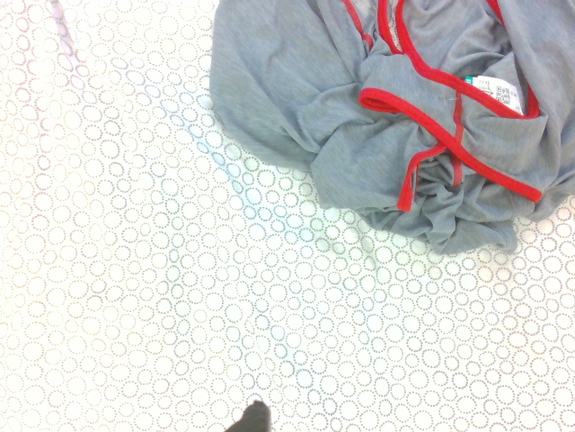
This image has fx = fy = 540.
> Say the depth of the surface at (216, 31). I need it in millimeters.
501 mm.
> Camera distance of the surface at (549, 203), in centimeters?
50.6 cm.
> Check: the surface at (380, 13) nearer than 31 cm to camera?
Nope.
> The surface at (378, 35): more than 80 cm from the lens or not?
Nope.
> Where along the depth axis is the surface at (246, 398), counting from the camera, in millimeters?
505 mm.
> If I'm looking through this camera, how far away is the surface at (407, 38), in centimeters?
50.8 cm.
